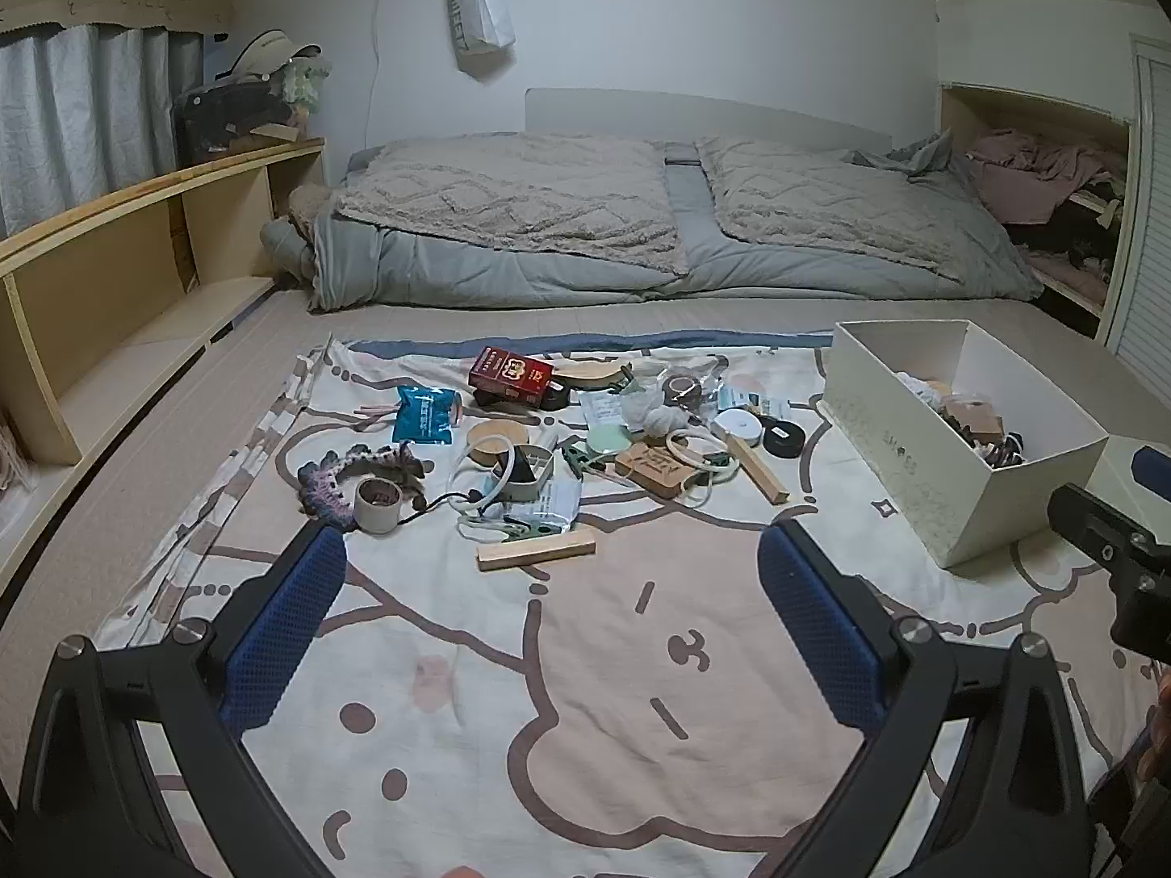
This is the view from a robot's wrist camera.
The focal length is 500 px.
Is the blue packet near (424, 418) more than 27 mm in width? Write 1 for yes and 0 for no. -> 1
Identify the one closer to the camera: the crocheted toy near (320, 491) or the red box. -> crocheted toy
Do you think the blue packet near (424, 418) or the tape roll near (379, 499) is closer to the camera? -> tape roll
